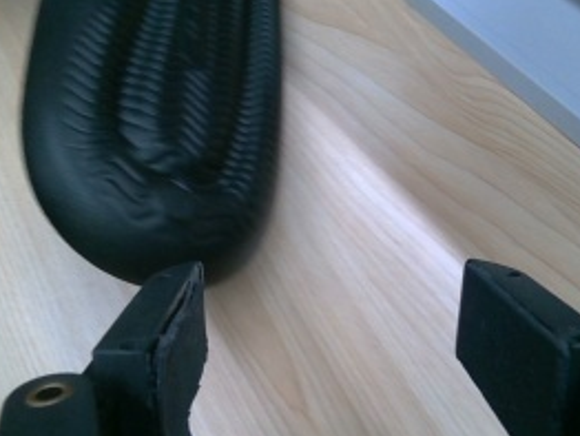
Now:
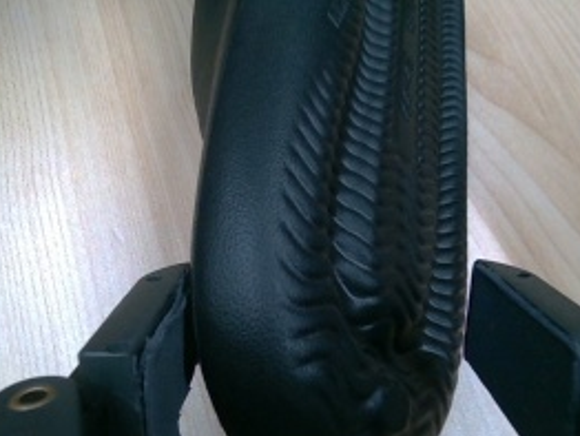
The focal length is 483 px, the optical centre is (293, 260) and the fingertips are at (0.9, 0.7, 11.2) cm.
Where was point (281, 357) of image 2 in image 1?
[75, 175]
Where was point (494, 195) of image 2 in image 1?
[332, 94]
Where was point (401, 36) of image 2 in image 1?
out of view
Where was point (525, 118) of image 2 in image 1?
[350, 28]
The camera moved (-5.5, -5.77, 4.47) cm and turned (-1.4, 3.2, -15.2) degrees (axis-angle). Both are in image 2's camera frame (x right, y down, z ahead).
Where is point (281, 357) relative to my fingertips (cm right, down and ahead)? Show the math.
Match in image 1: (75, 175)
Lens distortion: small
Corrected for the turn = (75, 175) rotated by (1.4, -3.2, 15.2) degrees = (73, 101)
Parallax in y = 101 − 357 = -256 px
Pixels from centre = 101 − 260 = -159 px
Depth = (focal length × move down − pixels from centre × move ahead) / parallax = (483 × (-5.77) − (-159) × 4.47) / (-256) = (-2786.91 − (-710.73)) / (-256) = -2076.18 / (-256) = 8.1 cm
Right of the camera = (x − centre x) × depth / focal length = (281 − 293) × 8.1 / 483 = -0.2 cm
Down from the camera = (y − centre y) × depth / focal length = (357 − 260) × 8.1 / 483 = 1.6 cm
From the fingertips = (right, down, depth) − fingertips = (-0.2, 1.6, 8.1) − (0.9, 0.7, 11.2) = (-1.1, 0.9, -3.1) cm
Between the fingers? maybe
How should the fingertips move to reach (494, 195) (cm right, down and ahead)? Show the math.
Match in image 1: (332, 94)
Lens distortion: small
Corrected for the turn = (332, 94) rotated by (1.4, -3.2, 15.2) degrees = (349, 94)
Parallax in x = 349 − 494 = -145 px
Pixels from centre = 349 − 293 = 56 px
Depth = (focal length × move right − pixels from centre × move ahead) / parallax = (483 × (-5.5) − 56 × 4.47) / (-145) = (-2656.5 − 250.32) / (-145) = -2906.82 / (-145) = 20.0 cm
Right of the camera = (x − centre x) × depth / focal length = (494 − 293) × 20.0 / 483 = 8.3 cm
Down from the camera = (y − centre y) × depth / focal length = (195 − 260) × 20.0 / 483 = -2.7 cm
From the fingertips = (right, down, depth) − fingertips = (8.3, -2.7, 20.0) − (0.9, 0.7, 11.2) = (7.4, -3.4, 8.8) cm
Between the fingers? no
